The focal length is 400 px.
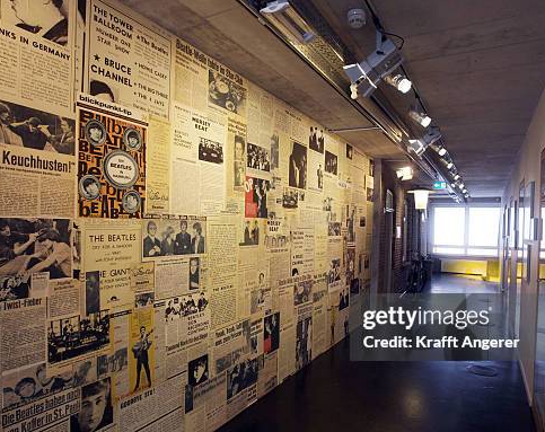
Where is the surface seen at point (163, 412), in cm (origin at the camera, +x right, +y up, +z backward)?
(-61, -111, -222)

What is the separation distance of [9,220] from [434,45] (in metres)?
2.41

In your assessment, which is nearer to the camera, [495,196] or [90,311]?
[90,311]

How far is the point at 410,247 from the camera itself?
30.4ft

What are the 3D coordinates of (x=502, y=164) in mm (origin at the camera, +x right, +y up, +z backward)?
(3651, 818, -6236)

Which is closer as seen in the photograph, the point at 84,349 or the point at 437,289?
the point at 84,349

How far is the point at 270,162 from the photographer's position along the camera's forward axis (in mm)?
3264

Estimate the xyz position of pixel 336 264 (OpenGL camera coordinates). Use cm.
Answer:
(75, -57, -460)

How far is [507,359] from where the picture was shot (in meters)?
4.25

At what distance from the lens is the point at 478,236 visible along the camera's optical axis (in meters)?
13.0

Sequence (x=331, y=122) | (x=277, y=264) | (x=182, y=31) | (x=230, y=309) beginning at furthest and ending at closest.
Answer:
(x=331, y=122) > (x=277, y=264) > (x=230, y=309) > (x=182, y=31)

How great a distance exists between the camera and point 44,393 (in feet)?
5.43

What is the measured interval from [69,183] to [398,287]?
6.82 metres

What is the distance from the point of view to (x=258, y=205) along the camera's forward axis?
3126mm

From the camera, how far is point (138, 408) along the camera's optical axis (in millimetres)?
2069

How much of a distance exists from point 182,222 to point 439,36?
184 centimetres

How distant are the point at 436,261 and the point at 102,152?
12851mm

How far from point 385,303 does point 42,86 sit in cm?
563

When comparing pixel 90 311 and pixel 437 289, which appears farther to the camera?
pixel 437 289

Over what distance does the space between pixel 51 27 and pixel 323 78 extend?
156 centimetres

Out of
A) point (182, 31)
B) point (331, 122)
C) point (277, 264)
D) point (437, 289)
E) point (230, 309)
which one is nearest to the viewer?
point (182, 31)

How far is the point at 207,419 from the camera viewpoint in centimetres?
255

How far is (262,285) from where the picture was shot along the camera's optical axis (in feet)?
10.4
